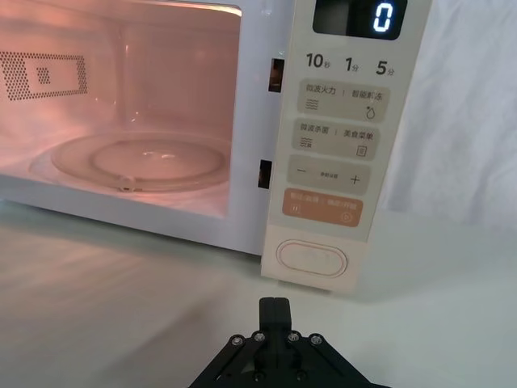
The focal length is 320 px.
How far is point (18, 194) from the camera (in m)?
0.338
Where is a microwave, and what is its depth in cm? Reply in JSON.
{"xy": [133, 88], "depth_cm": 55.7}
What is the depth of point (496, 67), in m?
0.446
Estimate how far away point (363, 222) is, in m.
0.242
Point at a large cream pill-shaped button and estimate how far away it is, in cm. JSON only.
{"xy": [320, 260], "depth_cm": 26.2}
